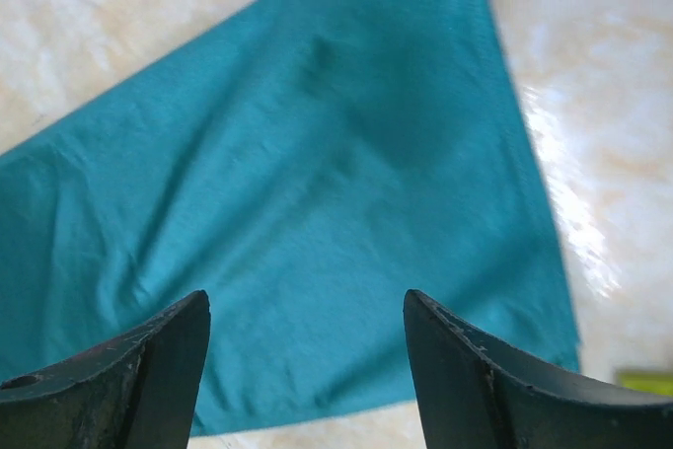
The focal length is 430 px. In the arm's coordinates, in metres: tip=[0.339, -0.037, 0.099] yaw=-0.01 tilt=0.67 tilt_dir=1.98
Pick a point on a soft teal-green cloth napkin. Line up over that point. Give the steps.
Soft teal-green cloth napkin: pixel (295, 175)
Spot straight below the gripper: (359, 239)
Gap right in the image ≈ -0.034 m
Gap up in the image ≈ 0.033 m
Image right, in the arm's axes = (cos(yaw), sin(yaw)) = (cos(-0.01), sin(-0.01)) = (1.000, -0.010)
Image up, in the arm's axes = (-sin(yaw), cos(yaw)) = (0.010, 1.000)
Move = gap right × image right + gap up × image up = -0.034 × (1.000, -0.010) + 0.033 × (0.010, 1.000) = (-0.034, 0.033) m
Goal = tip + move = (0.339, -0.037) + (-0.034, 0.033) = (0.305, -0.004) m
Length of the move = √((-0.034)² + 0.033²) = 0.047 m
Already lined up (within 0.02 m)? 0.047 ≥ 0.02, so no
